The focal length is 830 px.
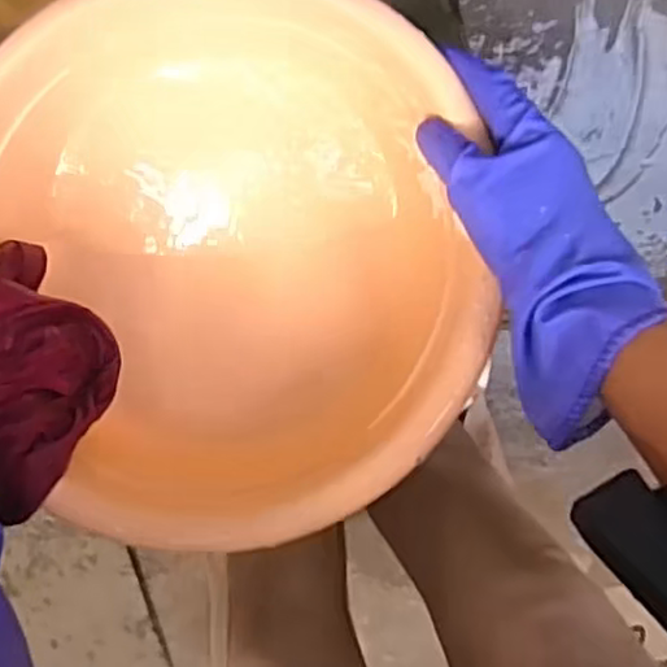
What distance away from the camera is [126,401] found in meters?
0.66

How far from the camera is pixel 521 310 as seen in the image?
43.1cm

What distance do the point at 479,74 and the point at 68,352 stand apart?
0.985 feet

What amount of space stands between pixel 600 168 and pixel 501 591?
61.3cm

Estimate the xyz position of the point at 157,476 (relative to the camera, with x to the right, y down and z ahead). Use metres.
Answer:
(-0.144, 0.113, 0.670)

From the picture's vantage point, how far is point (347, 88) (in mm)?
556

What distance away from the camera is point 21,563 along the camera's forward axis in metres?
1.16

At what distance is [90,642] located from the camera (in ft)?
3.97

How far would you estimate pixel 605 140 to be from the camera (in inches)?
42.20

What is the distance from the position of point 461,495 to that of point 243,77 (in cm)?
51.3

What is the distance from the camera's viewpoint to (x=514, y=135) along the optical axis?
0.46 m

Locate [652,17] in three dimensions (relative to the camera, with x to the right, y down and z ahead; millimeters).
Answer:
(383, -390, 1037)

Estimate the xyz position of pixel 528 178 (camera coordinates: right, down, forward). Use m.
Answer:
(0.099, -0.083, 0.444)

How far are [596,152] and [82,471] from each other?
818 millimetres

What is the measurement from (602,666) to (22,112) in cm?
53.3

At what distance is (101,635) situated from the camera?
1.21 metres

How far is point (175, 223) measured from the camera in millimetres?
614

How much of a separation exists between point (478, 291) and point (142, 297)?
285mm
